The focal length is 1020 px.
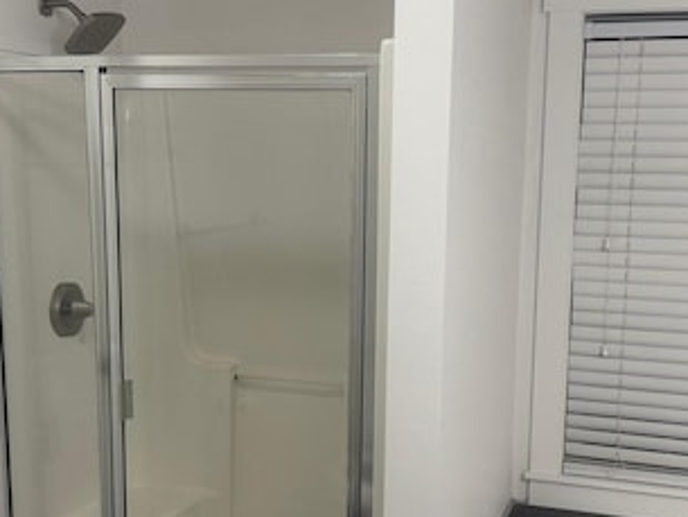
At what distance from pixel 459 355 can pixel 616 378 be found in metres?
0.77

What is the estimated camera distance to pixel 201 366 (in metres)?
2.81

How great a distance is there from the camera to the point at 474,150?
211 centimetres

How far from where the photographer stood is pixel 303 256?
2578 mm

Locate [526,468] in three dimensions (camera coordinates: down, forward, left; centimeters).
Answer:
(57, 275, -50)

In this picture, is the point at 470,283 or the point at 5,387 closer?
the point at 470,283

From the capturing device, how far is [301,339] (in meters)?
2.71

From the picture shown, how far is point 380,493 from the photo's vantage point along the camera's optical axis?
87.1 inches

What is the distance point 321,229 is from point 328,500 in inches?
26.4

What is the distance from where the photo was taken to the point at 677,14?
2545 millimetres

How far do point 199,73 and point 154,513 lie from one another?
3.80ft

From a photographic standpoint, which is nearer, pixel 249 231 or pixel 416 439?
pixel 416 439

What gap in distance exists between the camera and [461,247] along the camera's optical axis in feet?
6.69

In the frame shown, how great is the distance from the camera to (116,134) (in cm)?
244

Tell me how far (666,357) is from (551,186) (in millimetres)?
535

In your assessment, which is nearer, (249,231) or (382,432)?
(382,432)

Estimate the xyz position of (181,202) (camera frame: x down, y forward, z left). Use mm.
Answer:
(-139, 2616, 408)

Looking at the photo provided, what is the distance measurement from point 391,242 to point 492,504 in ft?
2.91

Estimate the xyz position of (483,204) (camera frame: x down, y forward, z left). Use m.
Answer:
(-0.12, 2.22, -0.30)

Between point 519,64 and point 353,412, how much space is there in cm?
95

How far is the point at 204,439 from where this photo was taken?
2.79 meters
